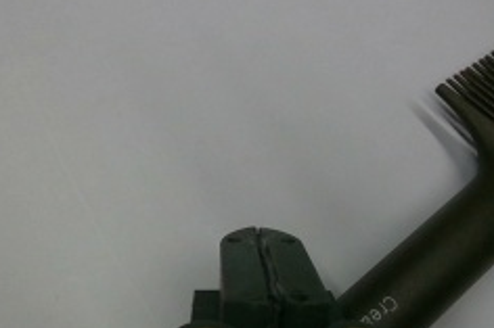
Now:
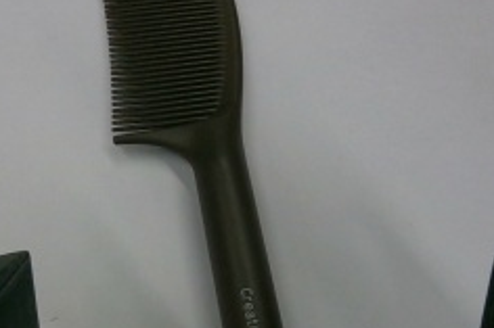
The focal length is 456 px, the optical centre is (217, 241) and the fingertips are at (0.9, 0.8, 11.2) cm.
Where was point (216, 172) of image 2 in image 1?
[492, 201]
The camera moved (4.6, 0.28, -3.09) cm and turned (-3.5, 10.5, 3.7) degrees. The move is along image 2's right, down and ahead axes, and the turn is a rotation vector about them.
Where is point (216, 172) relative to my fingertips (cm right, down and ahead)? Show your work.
Same point in image 1: (492, 201)
Lens distortion: small
Corrected for the turn = (492, 201) rotated by (3.5, -10.5, -3.7) degrees = (386, 164)
Parallax in x = 386 - 216 = 170 px
Pixels from centre = 386 - 217 = 169 px
Depth = (focal length · move right - pixels from centre · move ahead) / parallax = (456 · 4.6 - 169 · (-3.09)) / 170 = (2097.6 - (-522.21)) / 170 = 2619.81 / 170 = 15.4 cm
Right of the camera = (x - centre x) · depth / focal length = (216 - 217) · 15.4 / 456 = 0.0 cm
Down from the camera = (y - centre y) · depth / focal length = (172 - 241) · 15.4 / 456 = -2.3 cm
From the fingertips = (right, down, depth) - fingertips = (0.0, -2.3, 15.4) - (0.9, 0.8, 11.2) = (-0.9, -3.1, 4.2) cm
If I closed now, would that point be between the fingertips? no
